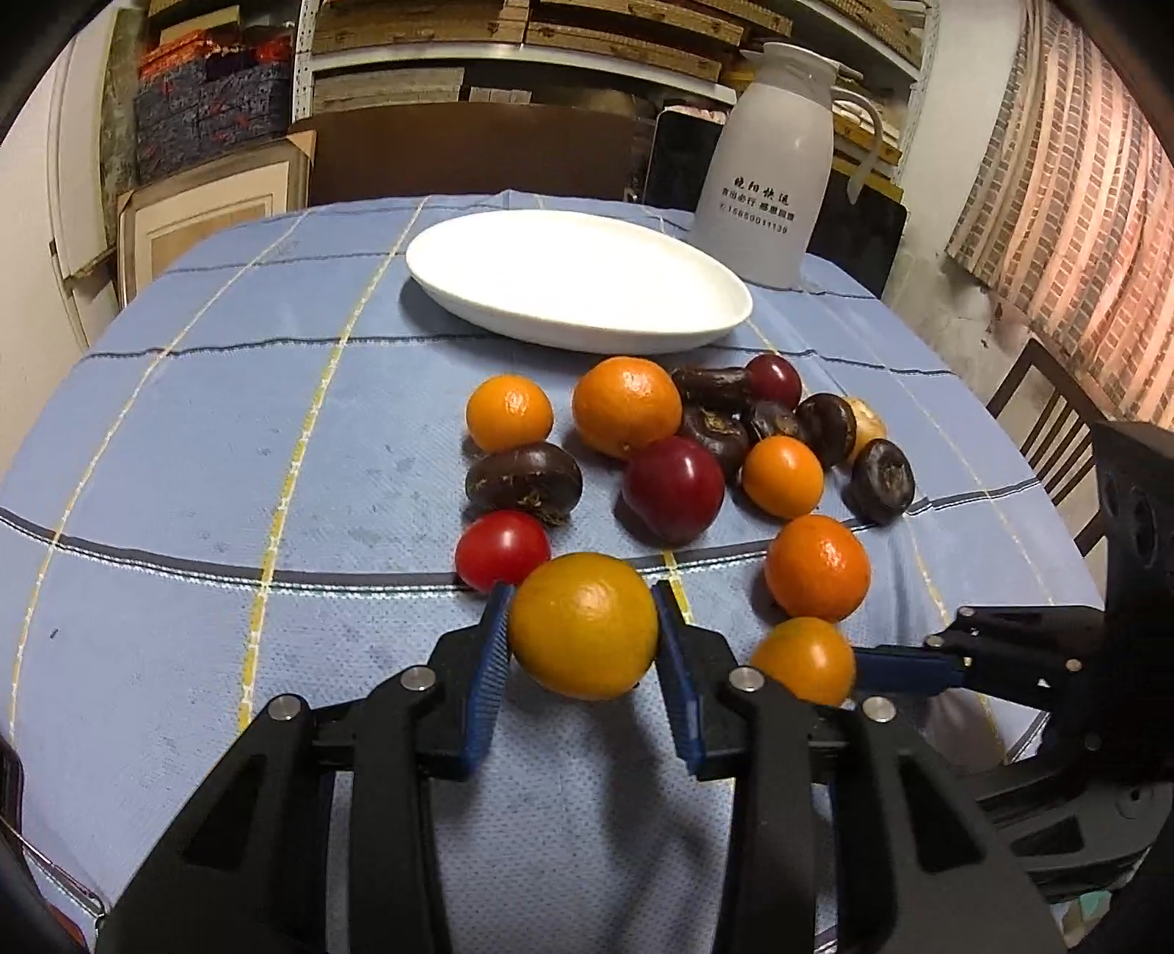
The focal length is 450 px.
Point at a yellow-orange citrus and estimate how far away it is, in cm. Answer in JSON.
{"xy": [584, 624], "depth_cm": 9.4}
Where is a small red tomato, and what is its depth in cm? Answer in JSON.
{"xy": [503, 549], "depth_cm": 14.0}
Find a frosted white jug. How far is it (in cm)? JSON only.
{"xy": [771, 158], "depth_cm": 34.4}
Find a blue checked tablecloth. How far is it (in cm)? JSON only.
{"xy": [221, 412], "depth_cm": 18.8}
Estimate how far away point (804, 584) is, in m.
0.142
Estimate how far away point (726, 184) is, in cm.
39.0
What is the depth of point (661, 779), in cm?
11.6
